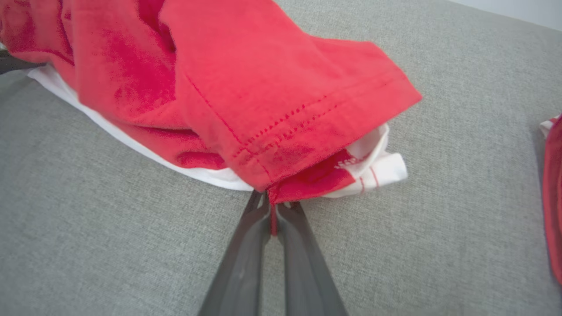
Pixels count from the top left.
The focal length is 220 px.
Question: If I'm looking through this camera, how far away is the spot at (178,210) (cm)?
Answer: 11.4 cm

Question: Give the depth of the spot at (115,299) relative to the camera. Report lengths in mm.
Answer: 101 mm

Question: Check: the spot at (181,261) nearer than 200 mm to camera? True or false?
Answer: true

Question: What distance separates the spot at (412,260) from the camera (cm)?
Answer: 10.4 cm

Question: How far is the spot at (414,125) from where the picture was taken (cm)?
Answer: 13.4 cm

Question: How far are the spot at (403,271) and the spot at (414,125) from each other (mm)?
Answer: 85 mm

